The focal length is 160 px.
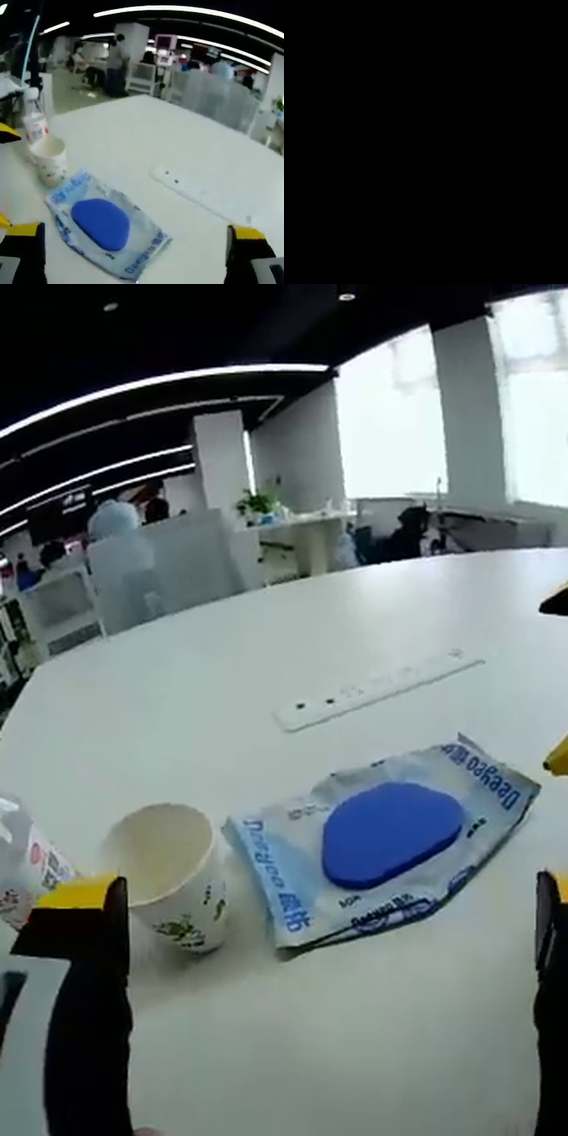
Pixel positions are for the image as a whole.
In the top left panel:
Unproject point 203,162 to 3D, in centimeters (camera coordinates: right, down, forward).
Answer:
(18.2, 5.8, 44.5)

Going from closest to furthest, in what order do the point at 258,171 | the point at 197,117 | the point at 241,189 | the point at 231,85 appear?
the point at 241,189 < the point at 258,171 < the point at 197,117 < the point at 231,85

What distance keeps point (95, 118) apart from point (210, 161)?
1.434 feet

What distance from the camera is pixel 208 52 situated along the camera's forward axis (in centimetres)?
260.4

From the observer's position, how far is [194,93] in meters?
1.06

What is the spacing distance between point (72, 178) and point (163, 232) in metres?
0.19

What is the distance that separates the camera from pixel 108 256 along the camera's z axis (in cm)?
18.1

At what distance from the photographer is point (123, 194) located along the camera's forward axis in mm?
284

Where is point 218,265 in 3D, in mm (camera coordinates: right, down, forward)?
(132, 201, 187)

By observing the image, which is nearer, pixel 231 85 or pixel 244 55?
pixel 231 85

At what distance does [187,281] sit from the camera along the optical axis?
164mm

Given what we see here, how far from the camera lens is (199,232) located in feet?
0.81

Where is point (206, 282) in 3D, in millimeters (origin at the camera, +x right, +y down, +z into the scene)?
(104, 211, 161)

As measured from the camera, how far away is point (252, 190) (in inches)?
14.30

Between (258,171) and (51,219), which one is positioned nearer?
(51,219)

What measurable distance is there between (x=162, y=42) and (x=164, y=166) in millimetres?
3331

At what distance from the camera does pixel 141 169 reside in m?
0.38

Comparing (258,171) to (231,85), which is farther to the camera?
(231,85)

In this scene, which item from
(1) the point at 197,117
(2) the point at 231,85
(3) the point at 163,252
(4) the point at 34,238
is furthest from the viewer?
(2) the point at 231,85

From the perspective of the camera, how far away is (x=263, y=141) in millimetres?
2994

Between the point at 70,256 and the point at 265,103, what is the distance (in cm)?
559.8

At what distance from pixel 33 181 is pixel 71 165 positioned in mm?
98

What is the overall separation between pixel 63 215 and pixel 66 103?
10.096 feet
